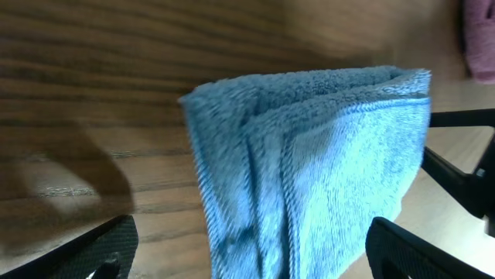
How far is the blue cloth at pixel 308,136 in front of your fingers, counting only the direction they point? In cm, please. 3.2
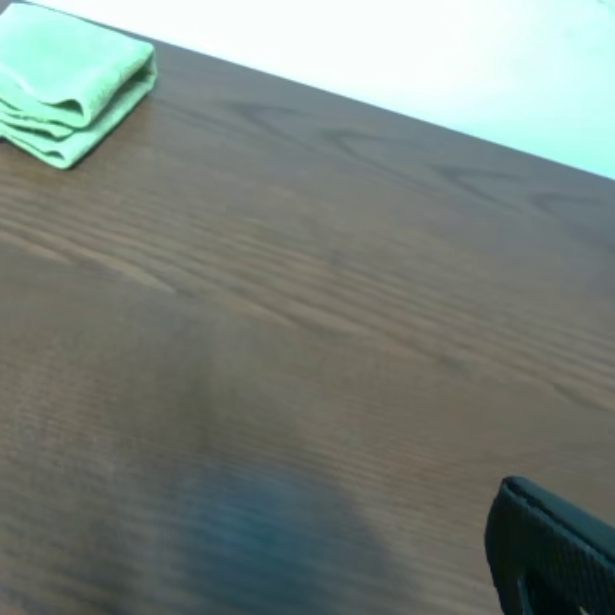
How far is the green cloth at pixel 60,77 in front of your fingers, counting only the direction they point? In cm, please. 35.0
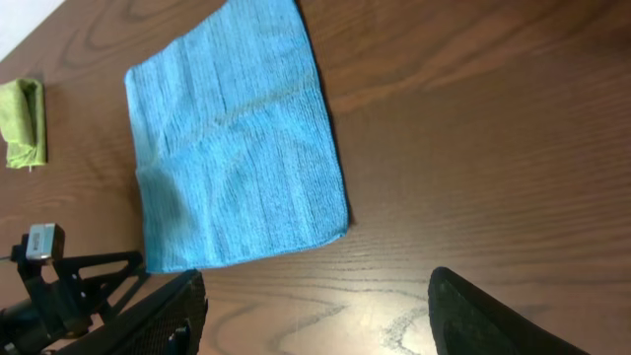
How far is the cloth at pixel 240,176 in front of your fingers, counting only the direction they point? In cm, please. 26.1
